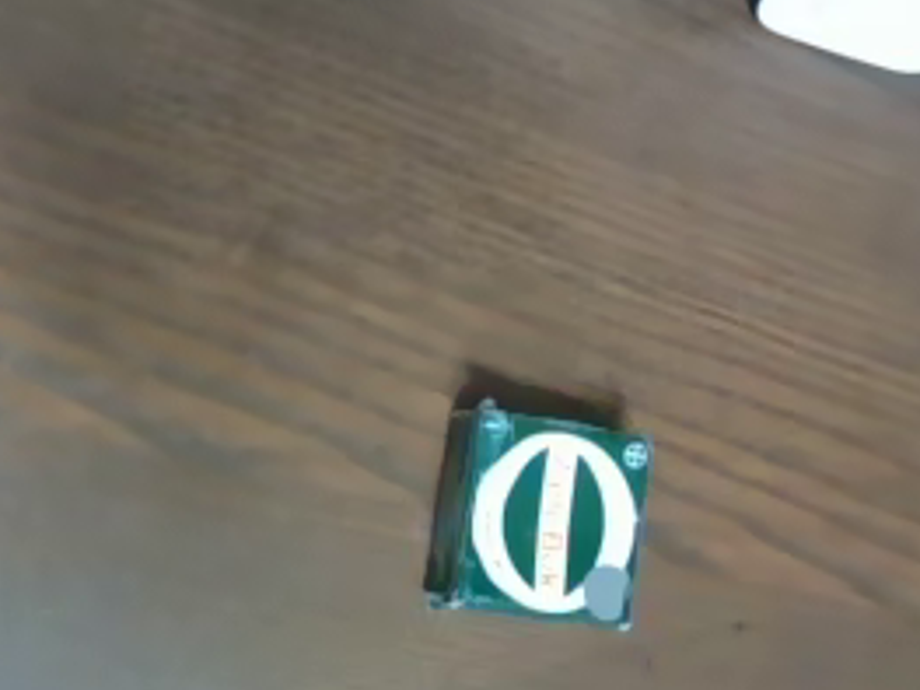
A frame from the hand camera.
Q: What's the actual width across the dark green ointment box located at (543, 478)?
A: Approximately 6.7 cm
Q: Work out how far the dark green ointment box located at (543, 478) is from the camera's viewpoint.
A: Approximately 35.9 cm
